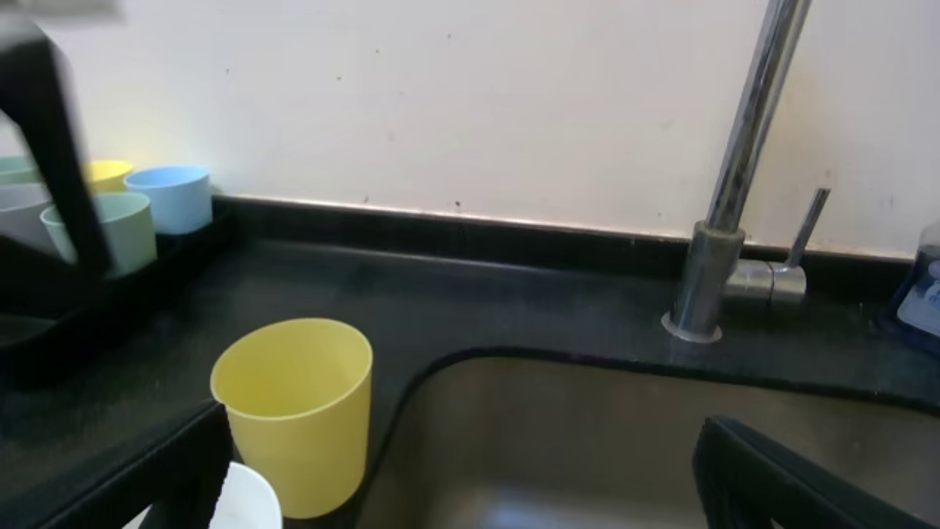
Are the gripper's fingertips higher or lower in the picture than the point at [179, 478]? Higher.
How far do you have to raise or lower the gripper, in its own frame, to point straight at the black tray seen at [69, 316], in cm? Down by 11.8cm.
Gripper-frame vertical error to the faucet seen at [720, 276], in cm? Down by 11.0cm.
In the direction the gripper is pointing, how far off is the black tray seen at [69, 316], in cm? 20.6cm.
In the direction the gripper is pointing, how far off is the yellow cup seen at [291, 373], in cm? 13.6cm.
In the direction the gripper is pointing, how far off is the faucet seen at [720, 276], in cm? 25.9cm.
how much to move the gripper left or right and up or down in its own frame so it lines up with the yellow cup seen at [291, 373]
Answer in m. Left by 0.102m, then down by 0.107m.
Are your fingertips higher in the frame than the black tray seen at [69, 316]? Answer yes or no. No.
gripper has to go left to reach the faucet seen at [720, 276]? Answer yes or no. No.
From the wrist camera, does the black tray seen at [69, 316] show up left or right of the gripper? Left.
